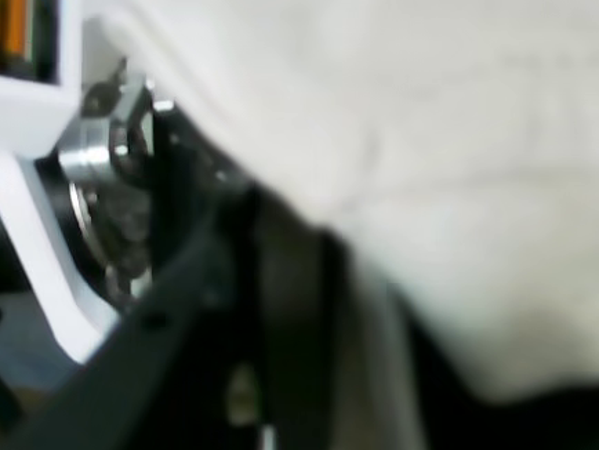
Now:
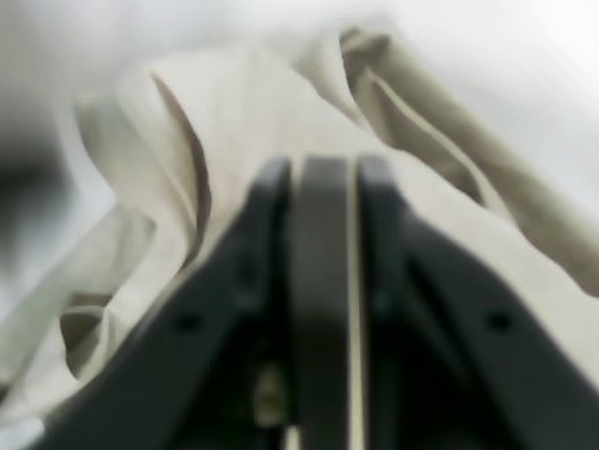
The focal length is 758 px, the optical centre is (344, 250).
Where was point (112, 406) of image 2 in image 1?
on the gripper
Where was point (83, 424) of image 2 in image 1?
on the gripper
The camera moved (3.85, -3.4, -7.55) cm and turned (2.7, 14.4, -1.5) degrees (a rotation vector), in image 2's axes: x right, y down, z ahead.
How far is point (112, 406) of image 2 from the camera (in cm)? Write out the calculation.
Match in image 1: it moves with the camera, so can't triangulate
Depth by eye ≈ 7.1 cm
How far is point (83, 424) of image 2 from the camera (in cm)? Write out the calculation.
Match in image 1: it moves with the camera, so can't triangulate
Depth by eye ≈ 6.9 cm
